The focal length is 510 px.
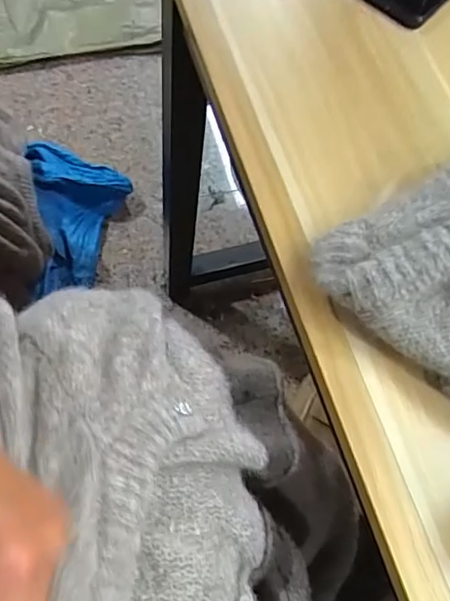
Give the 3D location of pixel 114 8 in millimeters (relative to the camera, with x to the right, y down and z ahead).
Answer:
(-304, -781, 1448)

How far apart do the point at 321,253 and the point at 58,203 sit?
91.0 cm

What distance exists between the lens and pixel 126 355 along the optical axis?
0.380 meters

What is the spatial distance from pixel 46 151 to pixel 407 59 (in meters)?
0.929

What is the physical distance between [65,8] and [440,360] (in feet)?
4.852

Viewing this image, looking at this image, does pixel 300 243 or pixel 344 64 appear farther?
pixel 344 64

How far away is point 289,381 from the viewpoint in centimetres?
109.0

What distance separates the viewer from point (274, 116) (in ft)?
1.841

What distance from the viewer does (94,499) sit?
290 millimetres

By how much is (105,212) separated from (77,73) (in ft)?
1.418

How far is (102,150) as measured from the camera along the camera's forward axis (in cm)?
126.4

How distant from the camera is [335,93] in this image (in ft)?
1.746

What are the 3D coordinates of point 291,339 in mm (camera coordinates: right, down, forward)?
(145, 89, 1132)

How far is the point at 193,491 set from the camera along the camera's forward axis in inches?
13.54

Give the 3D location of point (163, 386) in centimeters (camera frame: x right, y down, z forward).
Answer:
(-4.6, 6.4, 36.8)

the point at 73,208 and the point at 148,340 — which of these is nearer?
the point at 148,340

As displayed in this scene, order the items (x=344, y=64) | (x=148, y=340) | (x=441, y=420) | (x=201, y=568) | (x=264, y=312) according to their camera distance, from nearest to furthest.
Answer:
(x=201, y=568) → (x=441, y=420) → (x=148, y=340) → (x=344, y=64) → (x=264, y=312)

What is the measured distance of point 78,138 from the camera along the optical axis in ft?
4.198

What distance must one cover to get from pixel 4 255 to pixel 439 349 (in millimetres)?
756

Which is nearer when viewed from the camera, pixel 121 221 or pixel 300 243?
pixel 300 243

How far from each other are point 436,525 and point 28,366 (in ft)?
0.980

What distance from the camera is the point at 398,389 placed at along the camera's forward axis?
13.97 inches

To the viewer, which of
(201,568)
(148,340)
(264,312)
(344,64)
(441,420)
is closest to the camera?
(201,568)
